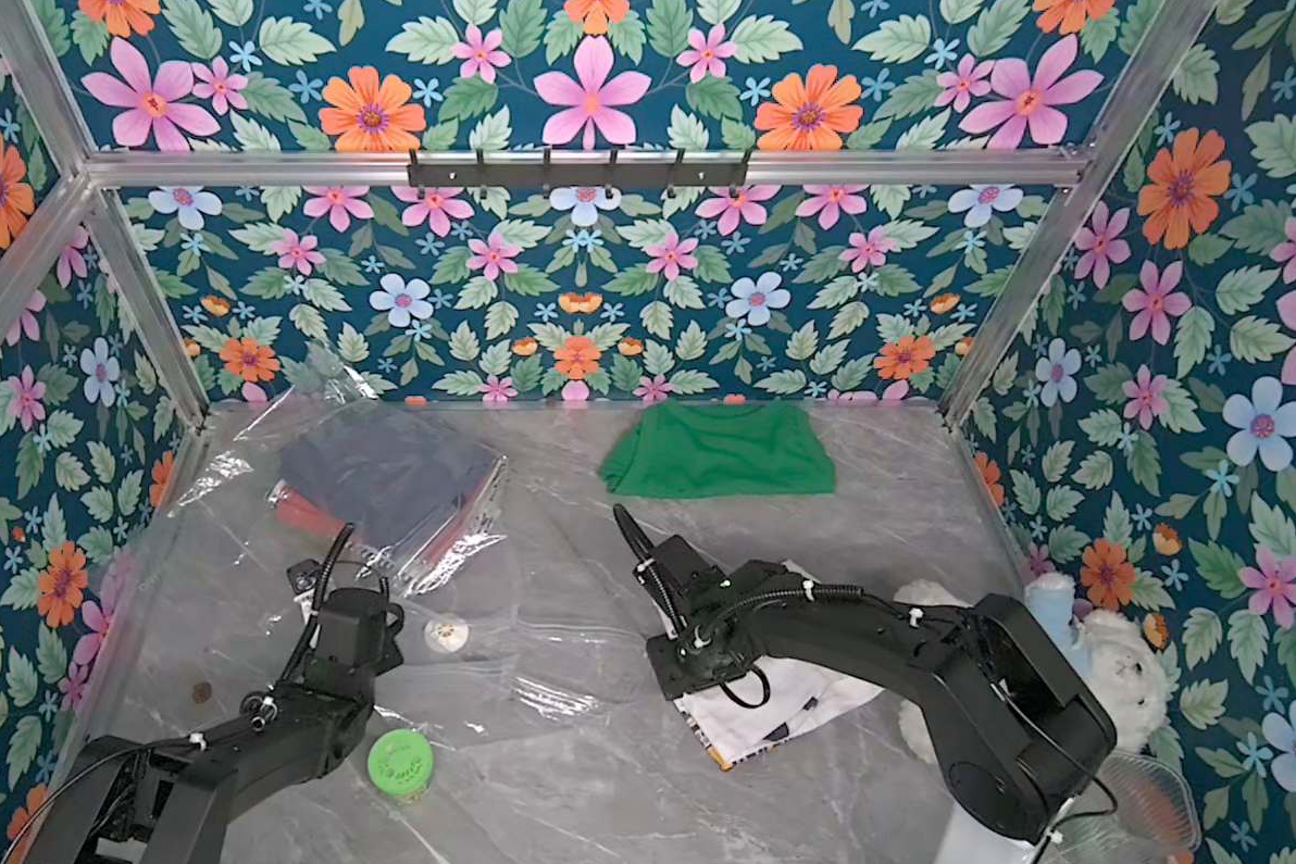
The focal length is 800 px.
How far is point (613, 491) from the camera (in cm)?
111.2
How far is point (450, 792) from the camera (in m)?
0.865
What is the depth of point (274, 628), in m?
0.993
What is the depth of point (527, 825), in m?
0.845
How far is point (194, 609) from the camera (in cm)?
100.3
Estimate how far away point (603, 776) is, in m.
0.876
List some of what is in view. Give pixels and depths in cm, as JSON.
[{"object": "green tank top", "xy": [673, 456], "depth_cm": 113.1}, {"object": "clear vacuum bag", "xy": [543, 639], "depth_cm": 90.3}, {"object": "bag of folded clothes", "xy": [416, 489], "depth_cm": 102.4}, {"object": "white round bag valve", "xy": [445, 635], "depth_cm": 96.4}, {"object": "green round lid container", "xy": [400, 759], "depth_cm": 83.6}]
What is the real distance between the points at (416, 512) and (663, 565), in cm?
35.4
